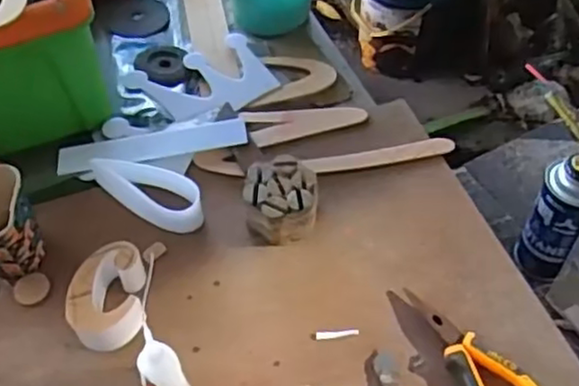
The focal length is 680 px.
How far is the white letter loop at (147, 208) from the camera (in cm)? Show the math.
Edge pixels: (91, 169), (203, 214)
Physical size ≈ 12.6 cm
Size in pixels = sqrt((203 - 91)^2 + (214 - 169)^2) = 121 px
Depth = focal length * physical size / size in pixels = 680 * 12.6 / 121 = 70.8 cm
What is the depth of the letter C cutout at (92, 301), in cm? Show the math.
Edge pixels: (106, 244), (106, 352)
Physical size ≈ 9.9 cm
Size in pixels = 352 - 244 = 108 px
Depth = focal length * physical size / size in pixels = 680 * 9.9 / 108 = 62.3 cm
